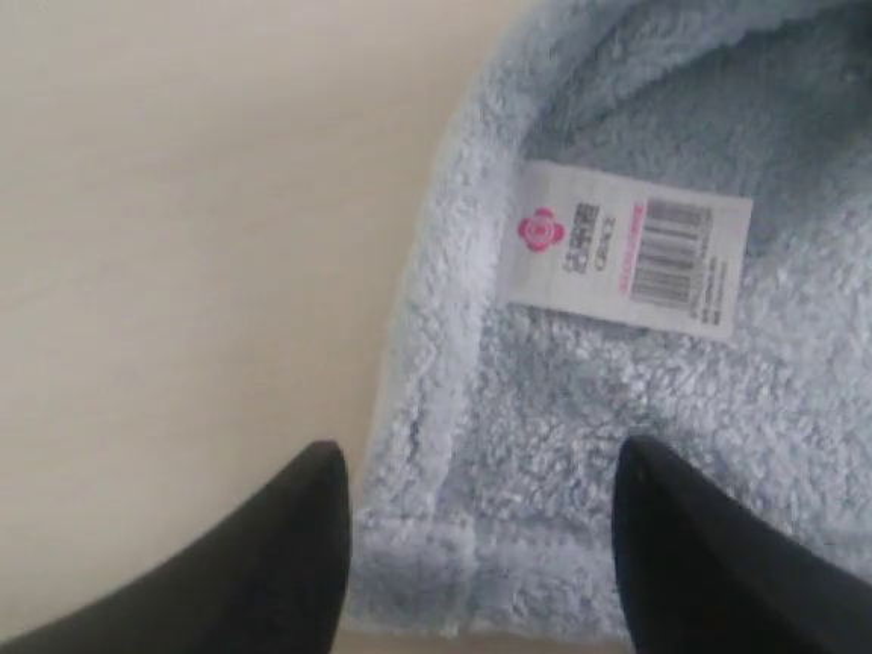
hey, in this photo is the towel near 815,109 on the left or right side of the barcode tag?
right
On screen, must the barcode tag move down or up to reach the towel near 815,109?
up
